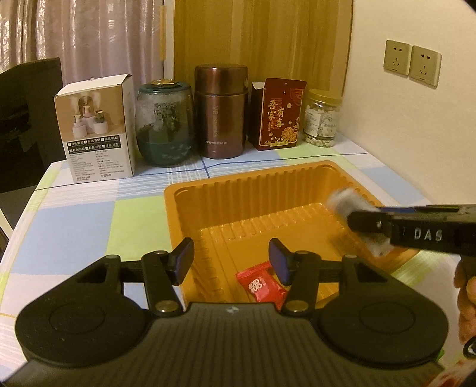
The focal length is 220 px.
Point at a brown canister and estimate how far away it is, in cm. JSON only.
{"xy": [220, 85], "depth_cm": 39.0}
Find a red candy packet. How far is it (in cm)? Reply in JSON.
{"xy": [256, 281], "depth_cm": 21.4}
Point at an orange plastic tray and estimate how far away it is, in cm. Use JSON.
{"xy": [230, 215], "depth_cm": 31.2}
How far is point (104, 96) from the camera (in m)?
0.299
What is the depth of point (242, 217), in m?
0.320
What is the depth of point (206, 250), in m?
0.275
